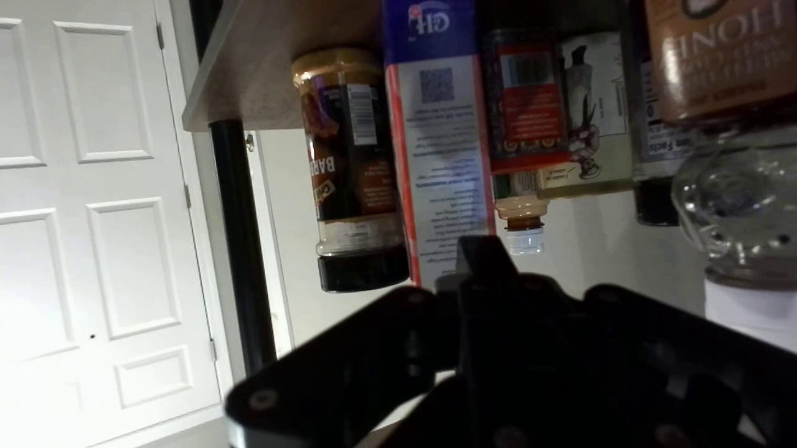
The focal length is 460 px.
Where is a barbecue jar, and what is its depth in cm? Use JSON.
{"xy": [352, 168], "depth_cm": 25.8}
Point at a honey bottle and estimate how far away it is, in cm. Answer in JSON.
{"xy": [740, 186], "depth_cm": 12.7}
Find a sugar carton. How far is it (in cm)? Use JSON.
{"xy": [441, 156], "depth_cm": 19.3}
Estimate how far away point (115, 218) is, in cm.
202.1
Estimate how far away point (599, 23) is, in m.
0.266
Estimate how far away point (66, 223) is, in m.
1.927
